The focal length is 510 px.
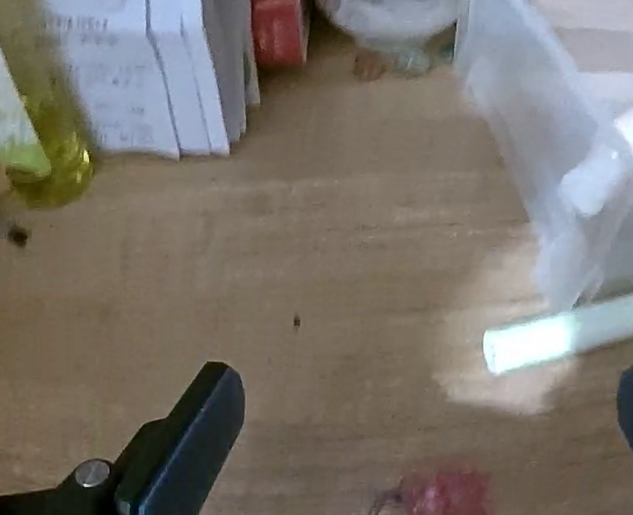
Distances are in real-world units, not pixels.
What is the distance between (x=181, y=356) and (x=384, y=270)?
0.08m

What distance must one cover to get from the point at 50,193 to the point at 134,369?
109 millimetres

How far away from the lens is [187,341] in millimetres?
185

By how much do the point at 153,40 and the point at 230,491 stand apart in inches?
6.62

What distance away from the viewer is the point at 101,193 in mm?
236

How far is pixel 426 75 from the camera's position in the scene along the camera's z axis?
0.869 ft

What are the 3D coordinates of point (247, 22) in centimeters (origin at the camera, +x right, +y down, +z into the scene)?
(-3.8, -11.1, 22.7)

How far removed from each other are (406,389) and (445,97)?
6.36 inches

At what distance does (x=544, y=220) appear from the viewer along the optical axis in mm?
172

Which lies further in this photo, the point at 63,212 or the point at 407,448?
the point at 63,212

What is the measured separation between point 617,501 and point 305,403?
0.356 ft

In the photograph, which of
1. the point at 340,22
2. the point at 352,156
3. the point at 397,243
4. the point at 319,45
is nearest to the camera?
the point at 397,243

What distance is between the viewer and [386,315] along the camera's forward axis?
0.18m

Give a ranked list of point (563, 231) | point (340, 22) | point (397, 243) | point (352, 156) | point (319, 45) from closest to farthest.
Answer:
1. point (563, 231)
2. point (397, 243)
3. point (352, 156)
4. point (340, 22)
5. point (319, 45)

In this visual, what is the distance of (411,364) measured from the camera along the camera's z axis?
16.9cm

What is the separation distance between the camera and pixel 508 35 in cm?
17.5

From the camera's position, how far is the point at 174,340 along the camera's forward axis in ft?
0.61

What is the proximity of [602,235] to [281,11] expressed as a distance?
0.18m

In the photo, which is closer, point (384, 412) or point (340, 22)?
point (384, 412)

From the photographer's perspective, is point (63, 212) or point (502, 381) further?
point (63, 212)

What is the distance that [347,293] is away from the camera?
0.19 metres

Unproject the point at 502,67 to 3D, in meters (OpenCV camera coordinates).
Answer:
(0.074, -0.079, 0.190)

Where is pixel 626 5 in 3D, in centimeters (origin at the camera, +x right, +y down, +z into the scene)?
(16.6, -14.2, 21.8)
